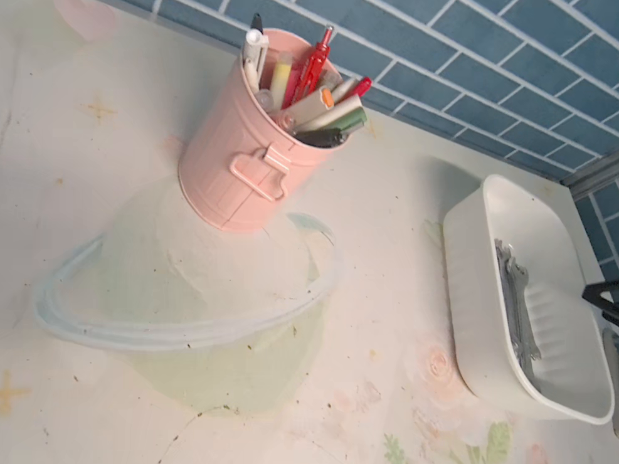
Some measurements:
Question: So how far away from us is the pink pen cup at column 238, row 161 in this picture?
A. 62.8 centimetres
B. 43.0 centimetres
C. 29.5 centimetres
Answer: C

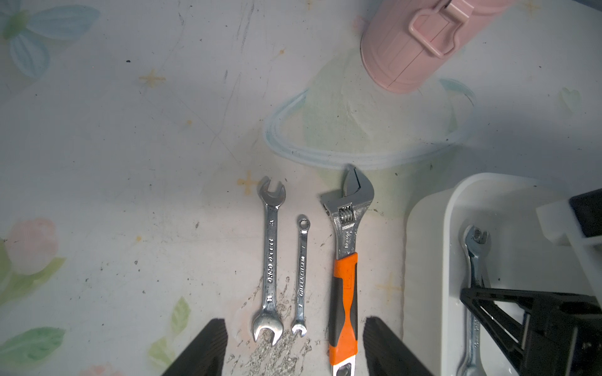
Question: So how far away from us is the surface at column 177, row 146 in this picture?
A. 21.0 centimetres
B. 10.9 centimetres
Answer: A

